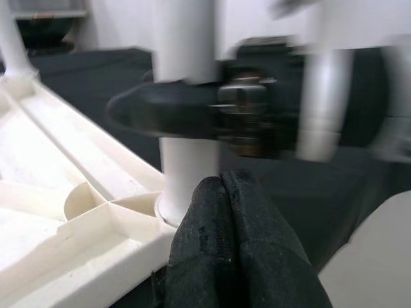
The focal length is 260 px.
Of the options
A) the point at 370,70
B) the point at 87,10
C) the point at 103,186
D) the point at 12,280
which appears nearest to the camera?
the point at 370,70

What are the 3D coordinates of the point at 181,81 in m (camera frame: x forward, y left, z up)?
(0.125, 0.012, 0.035)

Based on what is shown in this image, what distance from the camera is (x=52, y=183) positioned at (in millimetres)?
223

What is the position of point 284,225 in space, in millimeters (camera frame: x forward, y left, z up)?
(68, -20, -19)

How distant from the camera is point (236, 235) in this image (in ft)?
0.209

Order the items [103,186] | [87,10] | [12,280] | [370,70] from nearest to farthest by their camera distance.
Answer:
[370,70]
[12,280]
[103,186]
[87,10]

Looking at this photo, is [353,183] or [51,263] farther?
[353,183]

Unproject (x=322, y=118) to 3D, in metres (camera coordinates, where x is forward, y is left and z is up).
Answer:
(0.106, -0.048, 0.015)

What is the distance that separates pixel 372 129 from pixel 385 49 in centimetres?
3.4

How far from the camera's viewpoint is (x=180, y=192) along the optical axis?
0.161m

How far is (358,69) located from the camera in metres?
0.106

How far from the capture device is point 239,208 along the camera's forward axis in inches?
2.69

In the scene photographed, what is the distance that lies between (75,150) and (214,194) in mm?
228

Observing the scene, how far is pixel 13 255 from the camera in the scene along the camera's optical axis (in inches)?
6.73

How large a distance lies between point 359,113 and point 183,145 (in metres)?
0.085

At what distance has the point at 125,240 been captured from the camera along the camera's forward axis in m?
0.179

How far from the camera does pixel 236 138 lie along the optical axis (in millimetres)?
121

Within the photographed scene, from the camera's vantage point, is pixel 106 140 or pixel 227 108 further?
pixel 106 140

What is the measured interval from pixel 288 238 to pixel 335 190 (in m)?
0.247

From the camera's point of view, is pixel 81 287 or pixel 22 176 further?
pixel 22 176

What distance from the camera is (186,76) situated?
0.408ft

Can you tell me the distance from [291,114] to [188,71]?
5.2 centimetres

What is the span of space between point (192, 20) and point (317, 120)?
2.79 inches
